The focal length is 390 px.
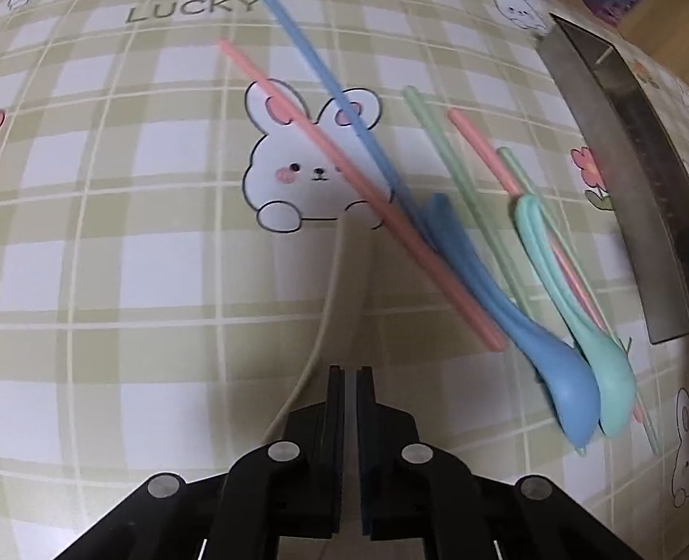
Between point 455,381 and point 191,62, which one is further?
point 191,62

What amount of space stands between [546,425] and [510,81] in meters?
0.238

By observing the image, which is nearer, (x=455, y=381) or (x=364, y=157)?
(x=455, y=381)

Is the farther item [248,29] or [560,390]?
[248,29]

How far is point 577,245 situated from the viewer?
8.18 inches

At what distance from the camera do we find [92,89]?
164 millimetres

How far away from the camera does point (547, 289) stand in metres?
0.190

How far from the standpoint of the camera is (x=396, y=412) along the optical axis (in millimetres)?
96

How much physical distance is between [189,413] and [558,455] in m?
0.176

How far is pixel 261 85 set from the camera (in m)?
0.188

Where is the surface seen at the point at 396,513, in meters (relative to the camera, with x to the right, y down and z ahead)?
(0.010, 0.046, 0.066)

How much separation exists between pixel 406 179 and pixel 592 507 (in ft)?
0.697

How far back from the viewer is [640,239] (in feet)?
0.683

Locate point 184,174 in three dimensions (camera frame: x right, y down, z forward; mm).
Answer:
(-73, -48, 162)

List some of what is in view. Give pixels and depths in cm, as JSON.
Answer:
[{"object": "blue spoon", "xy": [559, 369], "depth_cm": 15.4}, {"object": "mint spoon", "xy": [597, 350], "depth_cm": 17.1}]

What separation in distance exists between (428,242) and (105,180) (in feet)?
0.511

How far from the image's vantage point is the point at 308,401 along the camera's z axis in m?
0.144

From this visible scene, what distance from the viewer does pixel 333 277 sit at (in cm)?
16.4
